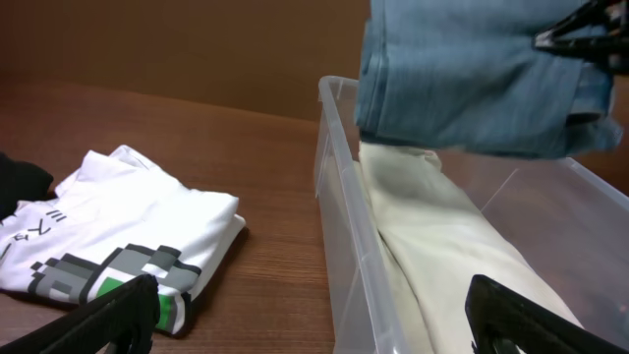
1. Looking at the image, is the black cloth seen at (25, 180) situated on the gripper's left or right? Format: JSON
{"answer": "left"}
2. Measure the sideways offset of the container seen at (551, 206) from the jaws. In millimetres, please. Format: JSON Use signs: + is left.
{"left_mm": -259}
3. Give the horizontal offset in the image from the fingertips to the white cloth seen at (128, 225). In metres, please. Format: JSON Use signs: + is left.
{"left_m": 0.158}
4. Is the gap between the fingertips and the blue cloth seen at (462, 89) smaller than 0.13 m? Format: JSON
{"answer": false}
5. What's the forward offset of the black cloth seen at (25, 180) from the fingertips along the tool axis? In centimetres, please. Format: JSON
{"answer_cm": 19.1}
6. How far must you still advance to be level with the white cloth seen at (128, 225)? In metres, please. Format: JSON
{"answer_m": 0.151}
